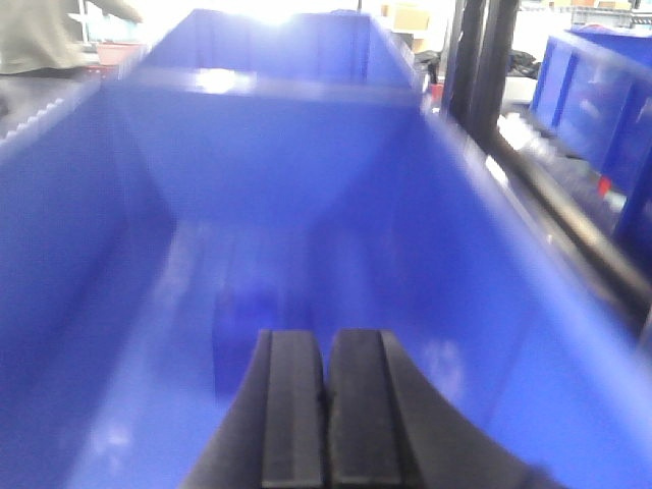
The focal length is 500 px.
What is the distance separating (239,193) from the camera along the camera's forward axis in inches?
22.41

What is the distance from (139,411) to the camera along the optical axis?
361mm

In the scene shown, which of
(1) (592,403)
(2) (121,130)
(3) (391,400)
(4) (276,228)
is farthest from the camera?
(4) (276,228)

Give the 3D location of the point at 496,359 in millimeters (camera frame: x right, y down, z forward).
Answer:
(104, 82, 309)

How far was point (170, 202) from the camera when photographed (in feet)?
1.874

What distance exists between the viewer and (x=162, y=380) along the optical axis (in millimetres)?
387

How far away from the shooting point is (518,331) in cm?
28.3

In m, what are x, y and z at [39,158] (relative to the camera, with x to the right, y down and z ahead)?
(-0.221, -0.052, 0.391)

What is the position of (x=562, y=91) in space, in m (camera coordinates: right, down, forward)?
(0.416, -0.237, 0.892)

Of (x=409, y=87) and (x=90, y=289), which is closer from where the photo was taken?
(x=90, y=289)

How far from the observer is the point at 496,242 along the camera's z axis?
1.016 feet

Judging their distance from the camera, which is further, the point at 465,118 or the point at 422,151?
the point at 465,118

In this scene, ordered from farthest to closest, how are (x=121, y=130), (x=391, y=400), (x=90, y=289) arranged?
(x=121, y=130) → (x=90, y=289) → (x=391, y=400)

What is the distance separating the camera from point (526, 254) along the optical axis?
10.67 inches

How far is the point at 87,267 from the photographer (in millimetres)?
473

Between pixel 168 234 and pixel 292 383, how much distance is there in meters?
0.499

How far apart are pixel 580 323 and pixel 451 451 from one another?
18.2 cm

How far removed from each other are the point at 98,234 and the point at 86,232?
25mm

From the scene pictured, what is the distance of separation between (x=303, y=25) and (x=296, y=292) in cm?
61.9

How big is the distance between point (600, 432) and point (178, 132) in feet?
1.508

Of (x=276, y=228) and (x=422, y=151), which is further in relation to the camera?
(x=276, y=228)

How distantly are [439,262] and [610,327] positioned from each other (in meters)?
0.199

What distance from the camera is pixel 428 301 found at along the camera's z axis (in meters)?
0.443
